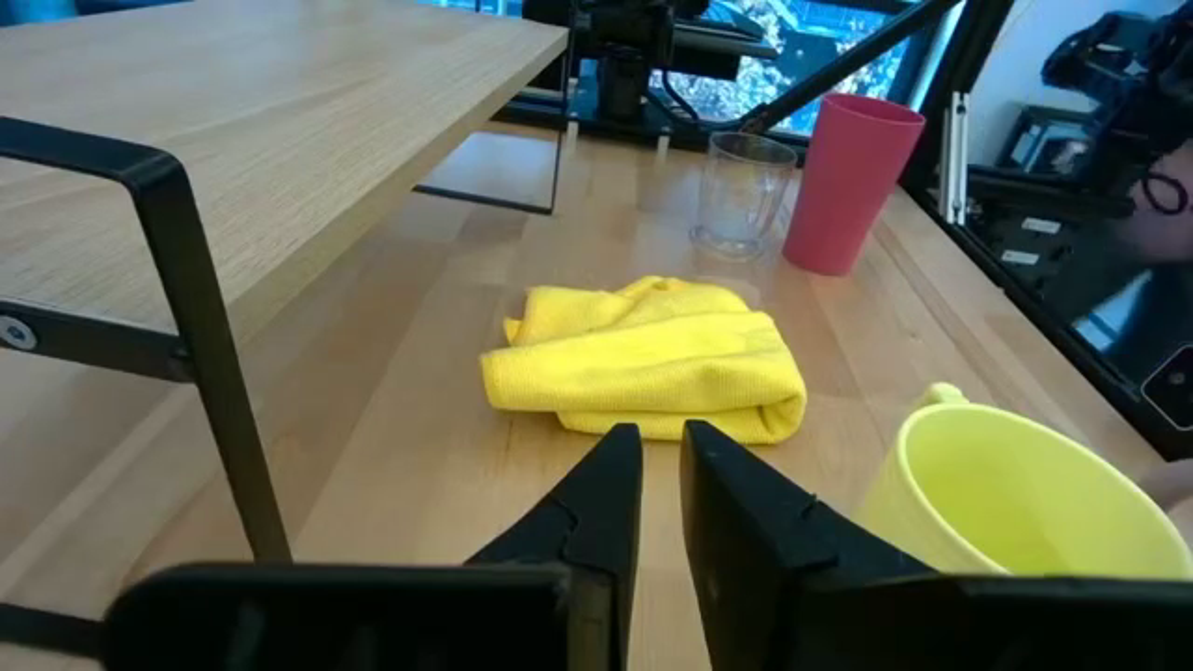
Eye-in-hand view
1. Tell me how wide the red tumbler is. A rough figure will do. Write numbers in words.
Three inches
2. What is the maximum extent of the red tumbler? A rough figure will do. Write numbers in words.
Six inches
